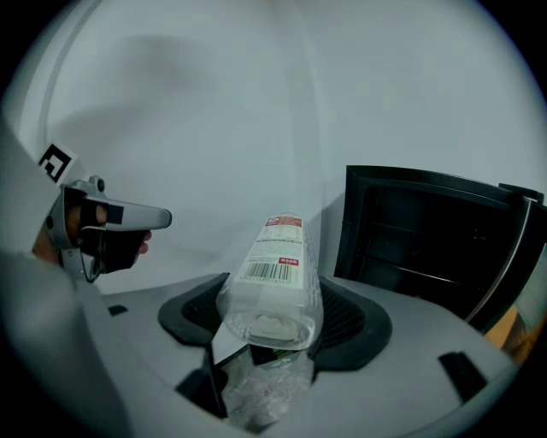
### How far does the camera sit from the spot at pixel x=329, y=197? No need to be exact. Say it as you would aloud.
six hundred two millimetres

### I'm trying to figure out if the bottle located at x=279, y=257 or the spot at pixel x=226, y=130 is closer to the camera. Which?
the bottle located at x=279, y=257

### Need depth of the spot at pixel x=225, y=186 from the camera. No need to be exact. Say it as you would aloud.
four hundred six millimetres

